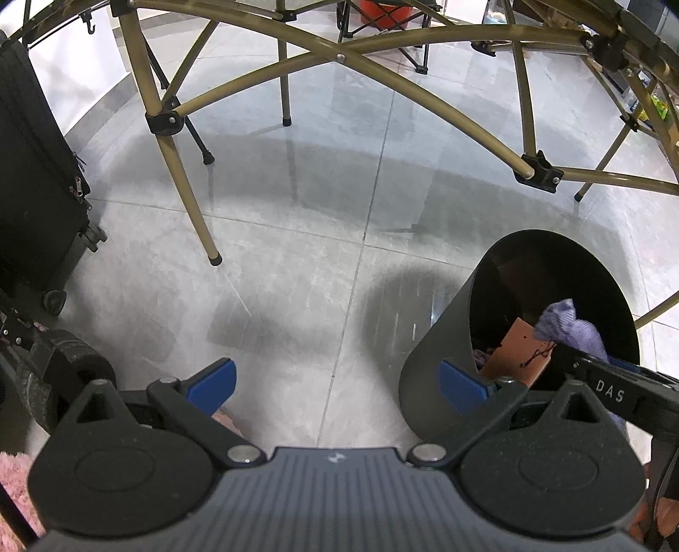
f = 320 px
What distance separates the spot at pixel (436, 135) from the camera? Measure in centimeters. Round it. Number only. 74
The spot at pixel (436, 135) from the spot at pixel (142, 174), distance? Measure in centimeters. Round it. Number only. 77
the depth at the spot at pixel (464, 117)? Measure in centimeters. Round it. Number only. 22
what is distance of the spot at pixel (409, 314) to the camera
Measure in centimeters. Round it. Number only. 52
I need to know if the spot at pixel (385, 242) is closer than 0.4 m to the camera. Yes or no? No.
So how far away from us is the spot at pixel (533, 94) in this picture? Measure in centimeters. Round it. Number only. 98
